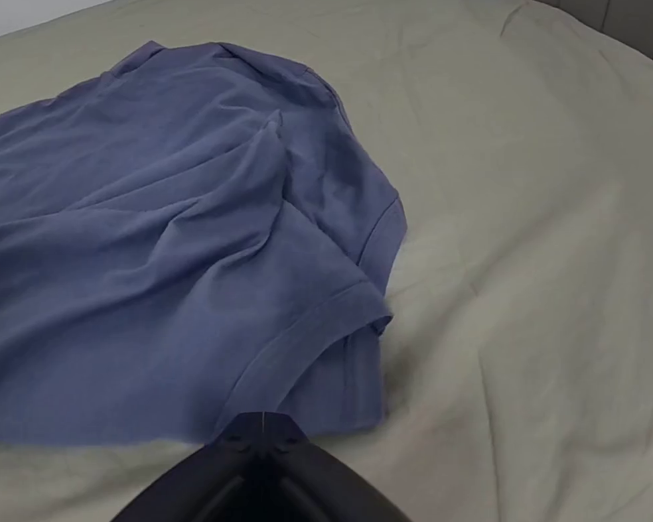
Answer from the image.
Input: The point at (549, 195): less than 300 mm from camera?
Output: Yes.
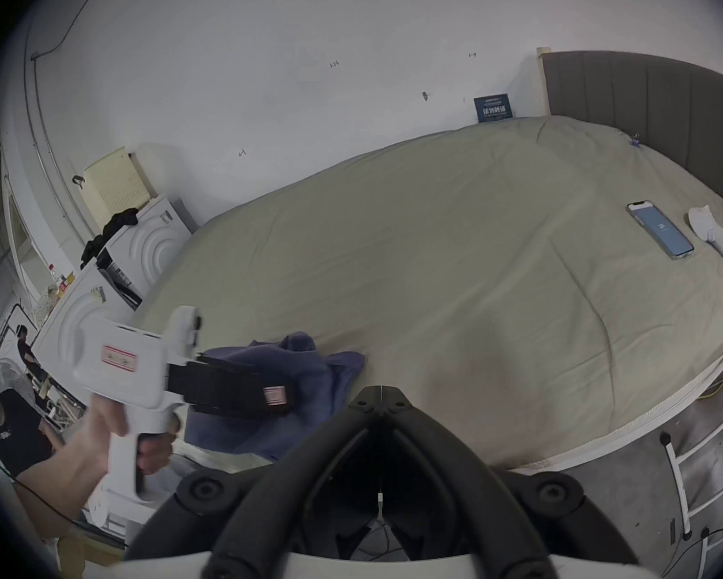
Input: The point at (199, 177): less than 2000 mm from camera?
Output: Yes.
